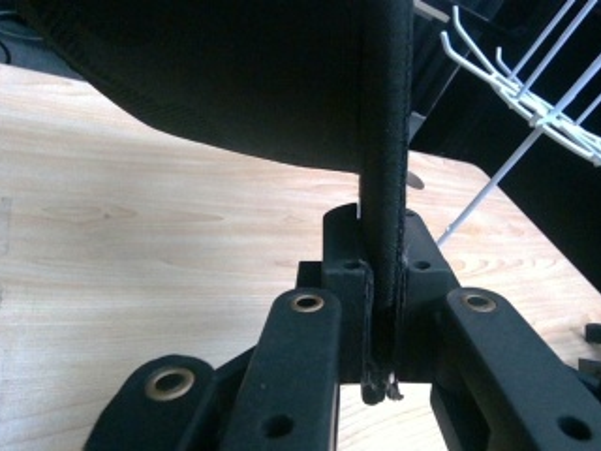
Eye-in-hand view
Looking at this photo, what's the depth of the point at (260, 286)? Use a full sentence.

Measured from the camera, the point at (260, 286) is 328 mm away.

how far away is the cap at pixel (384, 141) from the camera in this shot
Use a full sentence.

In this image, the depth of the cap at pixel (384, 141) is roughly 73 mm.

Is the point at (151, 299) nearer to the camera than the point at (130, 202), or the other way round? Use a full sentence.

Of the point at (130, 202) and the point at (151, 299), the one in front from the camera's view is the point at (151, 299).

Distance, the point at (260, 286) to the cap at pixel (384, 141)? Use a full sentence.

The distance separating the point at (260, 286) and the cap at pixel (384, 141) is roughly 268 mm.

